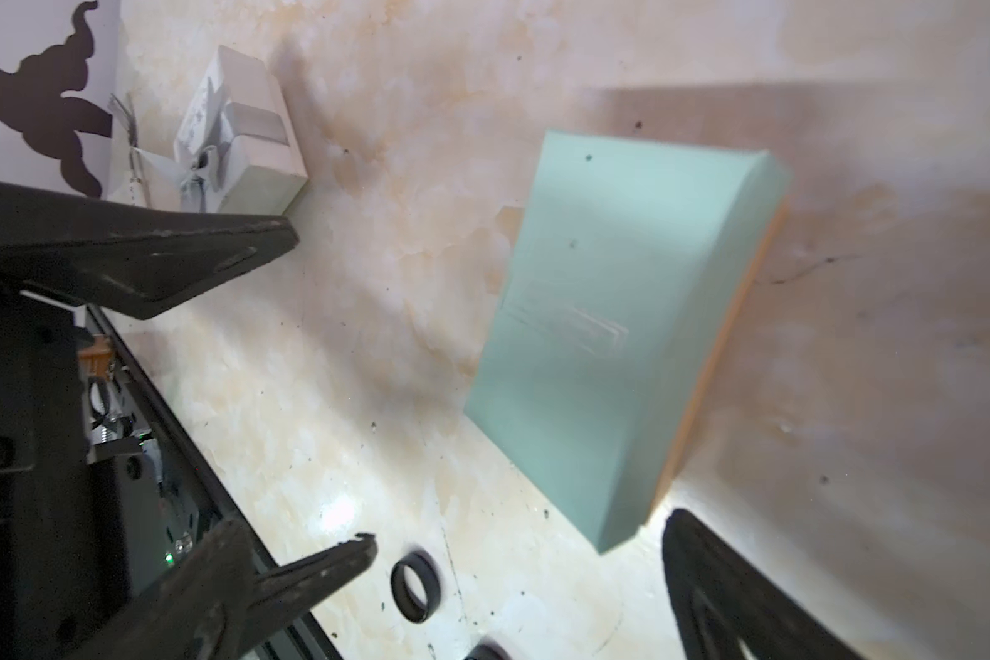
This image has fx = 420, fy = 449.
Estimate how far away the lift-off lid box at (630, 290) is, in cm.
8.2
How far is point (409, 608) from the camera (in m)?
0.181
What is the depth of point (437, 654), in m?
0.177
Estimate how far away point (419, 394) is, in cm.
18.2
